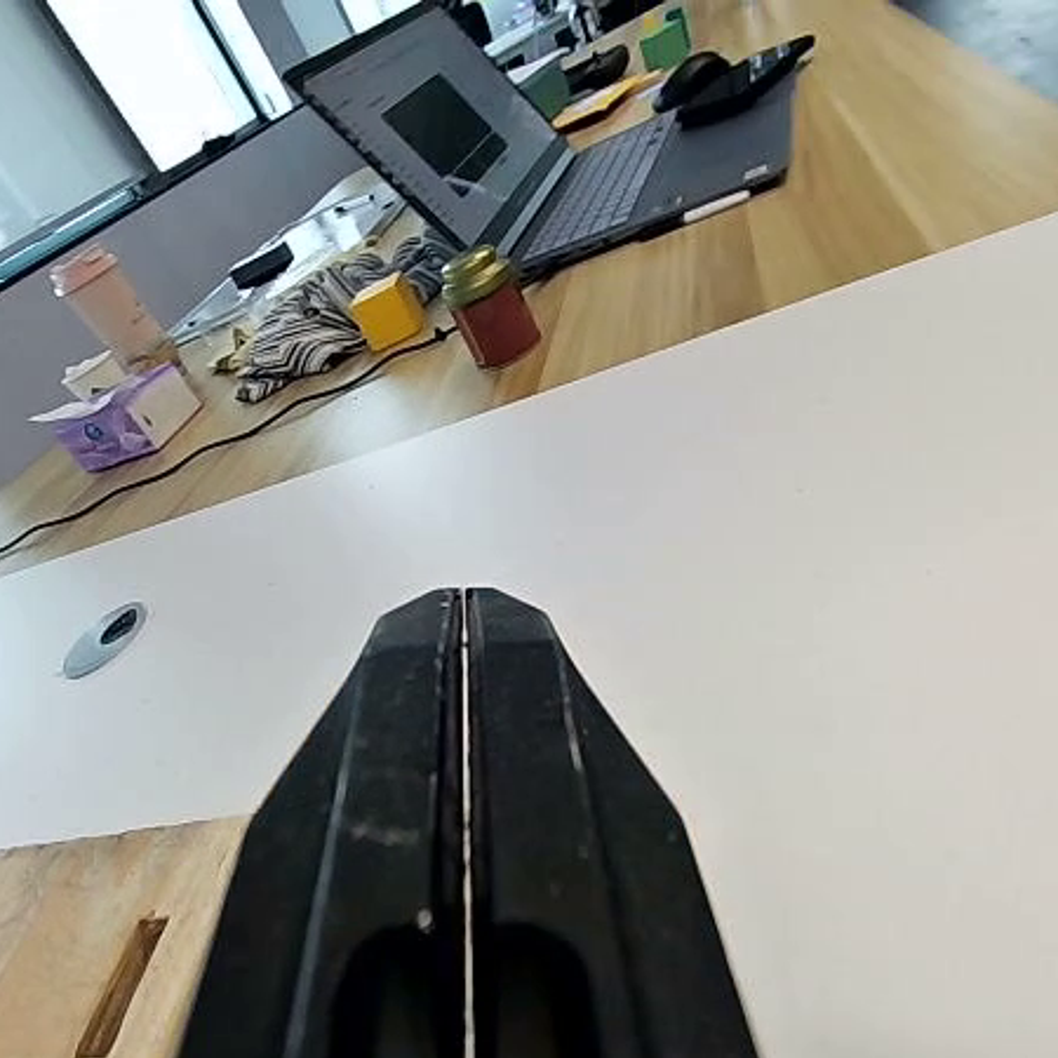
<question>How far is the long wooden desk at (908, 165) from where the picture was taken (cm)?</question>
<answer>Approximately 45.3 cm.</answer>
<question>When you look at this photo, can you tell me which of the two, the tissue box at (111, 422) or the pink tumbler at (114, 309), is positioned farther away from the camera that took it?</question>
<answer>It's the pink tumbler.</answer>
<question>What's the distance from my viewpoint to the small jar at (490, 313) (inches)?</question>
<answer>It's roughly 19.8 in from the lens.</answer>
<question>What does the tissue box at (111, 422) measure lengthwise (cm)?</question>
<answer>Estimated 15.7 cm.</answer>
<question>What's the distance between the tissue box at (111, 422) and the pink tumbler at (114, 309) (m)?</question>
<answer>It comes to 0.313 m.</answer>
